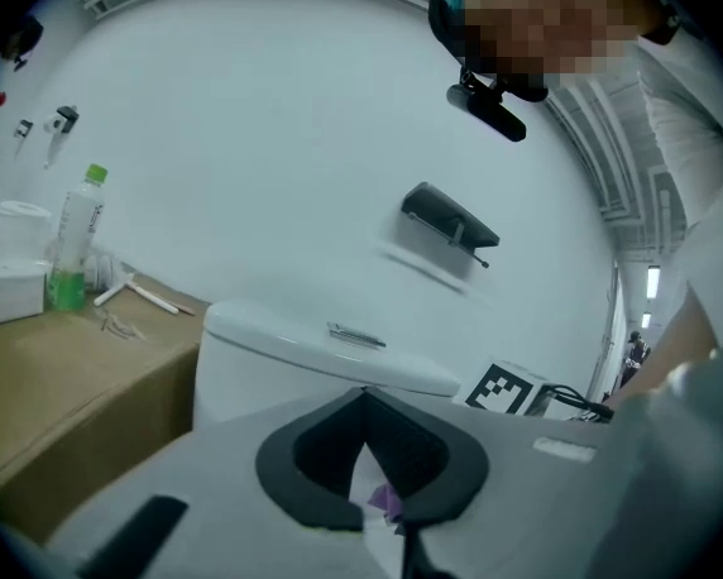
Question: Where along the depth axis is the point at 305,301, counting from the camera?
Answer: The point at 305,301 sits about 44 cm away.

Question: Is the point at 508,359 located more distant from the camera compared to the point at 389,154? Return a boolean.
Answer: true

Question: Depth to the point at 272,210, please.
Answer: That's 41 cm.

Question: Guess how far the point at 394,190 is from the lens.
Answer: Looks like 48 cm.

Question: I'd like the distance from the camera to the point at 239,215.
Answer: Around 39 cm.

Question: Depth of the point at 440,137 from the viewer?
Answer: About 51 cm from the camera.

